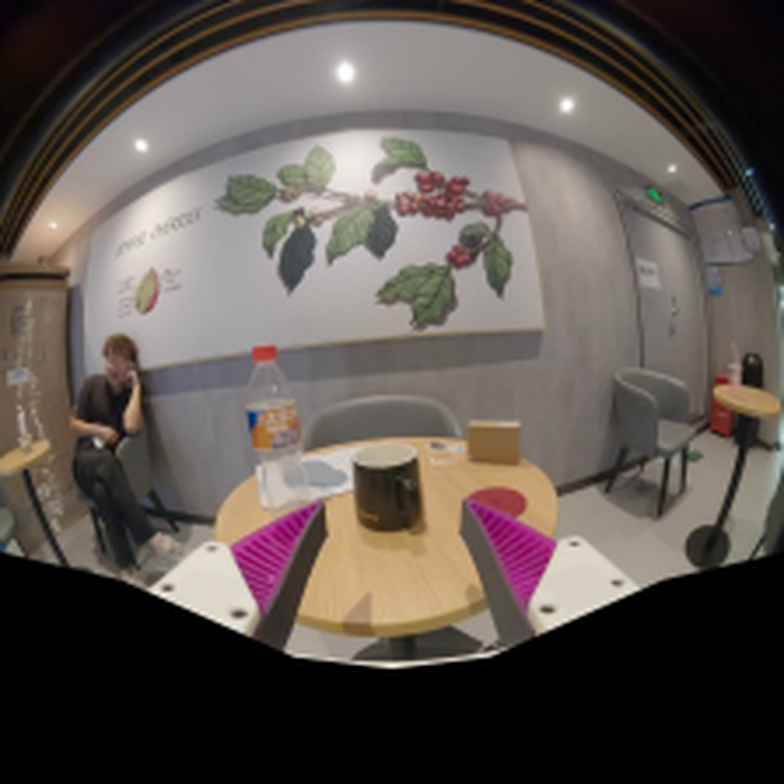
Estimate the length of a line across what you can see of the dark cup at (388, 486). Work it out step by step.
True size: about 7.8 cm
Edges: (355, 486), (418, 486)
Size in the image = 418 - 355 = 63 px
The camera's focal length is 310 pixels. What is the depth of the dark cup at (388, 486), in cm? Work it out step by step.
Depth = focal length * true size / size in the image = 310 * 7.8 / 63 = 38.4 cm
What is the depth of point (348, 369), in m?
1.478
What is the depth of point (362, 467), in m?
0.367
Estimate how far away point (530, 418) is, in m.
1.603
